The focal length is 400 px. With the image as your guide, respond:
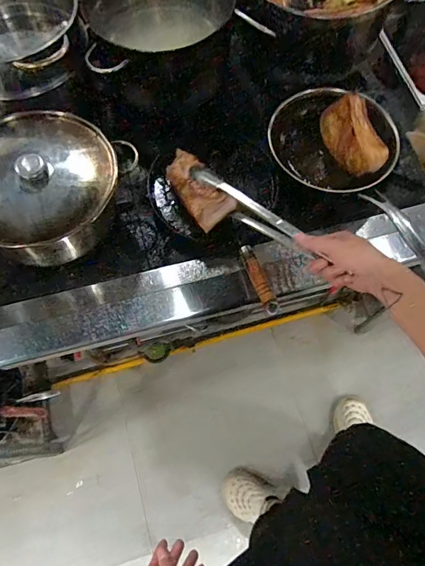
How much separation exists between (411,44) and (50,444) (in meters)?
1.630

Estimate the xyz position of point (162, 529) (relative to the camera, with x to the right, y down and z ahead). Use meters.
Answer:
(-0.174, 0.863, 1.409)

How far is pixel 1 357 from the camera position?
709 millimetres

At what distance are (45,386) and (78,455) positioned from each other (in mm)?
286

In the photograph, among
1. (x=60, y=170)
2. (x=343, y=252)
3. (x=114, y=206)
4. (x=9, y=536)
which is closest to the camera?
(x=343, y=252)

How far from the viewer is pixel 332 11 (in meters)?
0.778

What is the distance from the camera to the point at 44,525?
135.3 cm

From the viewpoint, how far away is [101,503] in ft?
4.608

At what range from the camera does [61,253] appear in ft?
2.361

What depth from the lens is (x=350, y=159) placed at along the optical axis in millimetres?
759

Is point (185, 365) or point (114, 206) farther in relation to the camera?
point (185, 365)

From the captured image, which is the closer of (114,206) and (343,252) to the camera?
(343,252)

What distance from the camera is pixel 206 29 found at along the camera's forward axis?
2.830ft

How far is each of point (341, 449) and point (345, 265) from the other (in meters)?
0.302

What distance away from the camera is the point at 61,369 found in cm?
137.7

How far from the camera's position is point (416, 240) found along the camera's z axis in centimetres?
65.5

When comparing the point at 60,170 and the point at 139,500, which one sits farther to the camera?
the point at 139,500

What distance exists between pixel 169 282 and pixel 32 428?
0.862 meters

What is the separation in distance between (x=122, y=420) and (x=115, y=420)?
0.024 m

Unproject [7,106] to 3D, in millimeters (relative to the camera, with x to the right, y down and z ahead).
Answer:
(-404, -349, 794)

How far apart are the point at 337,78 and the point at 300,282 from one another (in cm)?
43.6

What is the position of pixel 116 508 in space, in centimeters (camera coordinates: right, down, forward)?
(-33.7, 78.9, 141.0)

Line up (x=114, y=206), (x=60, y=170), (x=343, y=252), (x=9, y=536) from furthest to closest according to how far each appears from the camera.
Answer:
(x=9, y=536)
(x=114, y=206)
(x=60, y=170)
(x=343, y=252)
